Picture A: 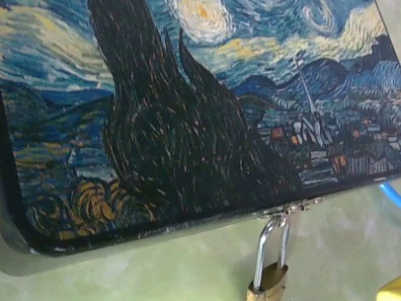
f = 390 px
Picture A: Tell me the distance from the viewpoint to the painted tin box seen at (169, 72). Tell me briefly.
Looks like 15.4 cm.

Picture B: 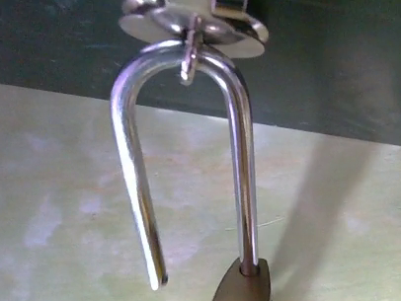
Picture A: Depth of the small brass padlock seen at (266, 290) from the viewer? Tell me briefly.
It's about 21.1 cm away.

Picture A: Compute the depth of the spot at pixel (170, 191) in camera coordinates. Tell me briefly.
13.6 cm, roughly.

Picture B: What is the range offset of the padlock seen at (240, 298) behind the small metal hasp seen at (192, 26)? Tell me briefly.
That's about 2.4 cm.

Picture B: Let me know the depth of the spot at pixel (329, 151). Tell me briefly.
Somewhere near 11.7 cm.

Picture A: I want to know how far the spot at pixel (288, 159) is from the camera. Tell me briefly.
Roughly 17.0 cm from the viewpoint.

